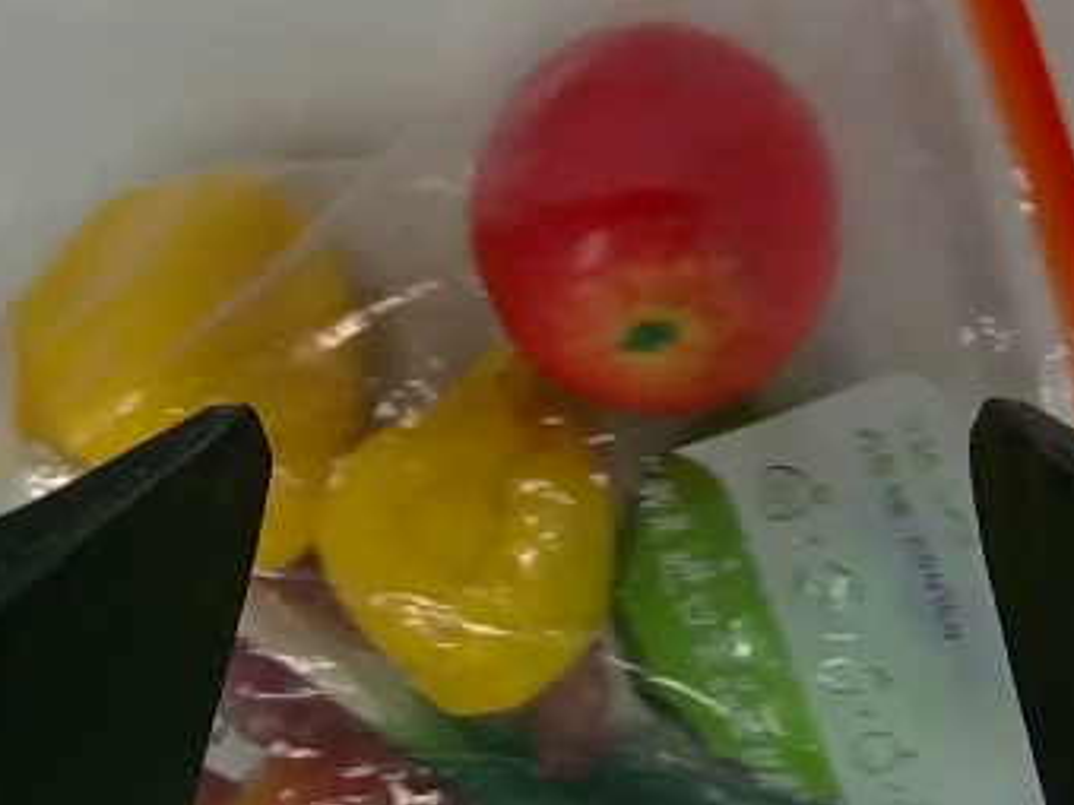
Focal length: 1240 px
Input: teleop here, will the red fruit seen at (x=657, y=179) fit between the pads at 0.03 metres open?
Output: no
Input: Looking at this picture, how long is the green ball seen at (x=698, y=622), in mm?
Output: It's about 61 millimetres long.
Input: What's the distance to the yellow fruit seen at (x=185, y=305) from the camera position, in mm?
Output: Roughly 261 millimetres from the viewpoint.
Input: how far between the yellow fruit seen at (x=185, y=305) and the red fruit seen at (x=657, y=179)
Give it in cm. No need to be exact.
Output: Roughly 11 centimetres in a straight line.
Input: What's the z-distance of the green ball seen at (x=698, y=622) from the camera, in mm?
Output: About 232 millimetres.
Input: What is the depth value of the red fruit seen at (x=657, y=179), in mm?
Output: The red fruit seen at (x=657, y=179) sits about 233 millimetres away.
